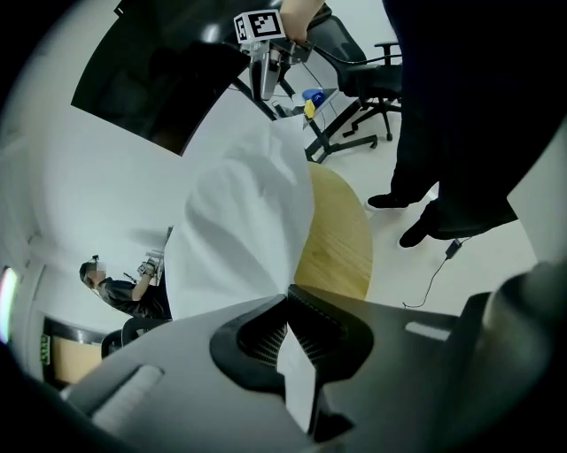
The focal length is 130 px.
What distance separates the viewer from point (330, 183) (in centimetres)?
28.7

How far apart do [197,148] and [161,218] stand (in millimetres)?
798

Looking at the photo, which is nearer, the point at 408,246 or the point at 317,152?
the point at 408,246

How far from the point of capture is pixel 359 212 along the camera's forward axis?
0.237 meters

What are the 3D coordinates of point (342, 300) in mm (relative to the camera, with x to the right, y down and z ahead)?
(39, 52, 78)

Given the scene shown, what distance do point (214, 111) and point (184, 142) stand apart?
0.487 metres

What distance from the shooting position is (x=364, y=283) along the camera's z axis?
0.637 ft

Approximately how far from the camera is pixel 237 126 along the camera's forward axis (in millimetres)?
870

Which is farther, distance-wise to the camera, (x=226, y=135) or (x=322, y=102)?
(x=226, y=135)

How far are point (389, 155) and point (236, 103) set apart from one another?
48.40 inches

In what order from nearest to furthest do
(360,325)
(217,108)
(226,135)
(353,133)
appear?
(360,325) < (217,108) < (226,135) < (353,133)

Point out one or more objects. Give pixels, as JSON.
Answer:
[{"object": "cloth", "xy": [244, 230]}]

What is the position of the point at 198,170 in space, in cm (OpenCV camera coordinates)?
(-71.8, -43.8, 96.2)

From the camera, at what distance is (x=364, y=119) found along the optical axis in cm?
93.5

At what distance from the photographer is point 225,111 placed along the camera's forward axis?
75.4 centimetres

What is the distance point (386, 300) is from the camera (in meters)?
0.615

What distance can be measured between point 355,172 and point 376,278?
814 millimetres

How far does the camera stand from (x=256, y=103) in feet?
2.022
